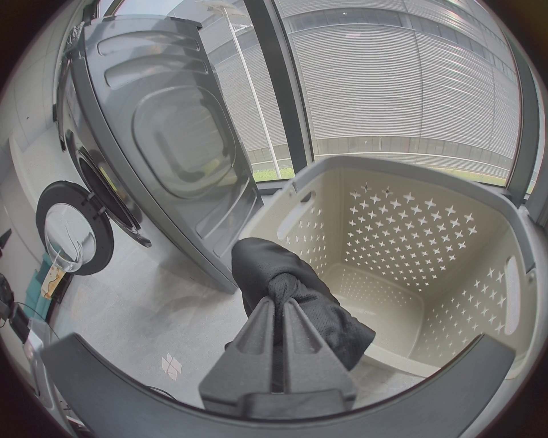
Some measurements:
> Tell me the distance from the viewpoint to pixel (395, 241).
27.0 cm
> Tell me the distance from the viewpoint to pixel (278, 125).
63.6 cm
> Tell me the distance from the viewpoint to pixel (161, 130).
22.1 cm
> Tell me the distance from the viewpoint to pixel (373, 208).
26.5 cm
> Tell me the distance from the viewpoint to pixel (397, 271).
30.3 cm
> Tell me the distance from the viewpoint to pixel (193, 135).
29.7 cm
